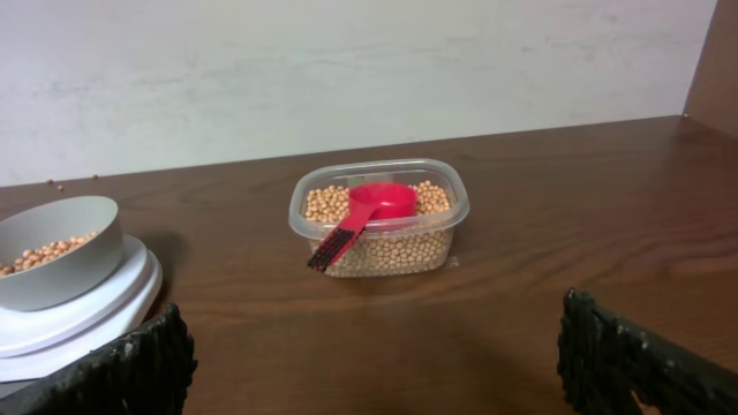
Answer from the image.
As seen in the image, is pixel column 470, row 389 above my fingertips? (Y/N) N.
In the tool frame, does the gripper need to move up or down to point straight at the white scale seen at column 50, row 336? Move the gripper down.
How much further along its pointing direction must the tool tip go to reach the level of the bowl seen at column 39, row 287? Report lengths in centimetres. Close to 15.5 cm.
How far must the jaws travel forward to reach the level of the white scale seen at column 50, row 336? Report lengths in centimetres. The white scale seen at column 50, row 336 is 13.8 cm ahead.
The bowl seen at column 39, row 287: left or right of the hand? The answer is left.
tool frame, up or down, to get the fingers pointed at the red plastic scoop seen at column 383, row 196 Move down.
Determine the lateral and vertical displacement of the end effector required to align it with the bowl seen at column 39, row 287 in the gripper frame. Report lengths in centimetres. You'd move 24.7 cm to the left and 10.1 cm down.
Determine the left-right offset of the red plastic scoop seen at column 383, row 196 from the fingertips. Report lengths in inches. Should be 0.6 in to the right.
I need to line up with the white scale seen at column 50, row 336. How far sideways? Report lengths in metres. Estimate: 0.237 m to the left.
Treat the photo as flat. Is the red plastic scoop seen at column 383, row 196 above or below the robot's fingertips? In the photo, the red plastic scoop seen at column 383, row 196 is above the robot's fingertips.
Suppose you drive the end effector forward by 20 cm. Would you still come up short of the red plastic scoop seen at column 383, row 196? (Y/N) Y
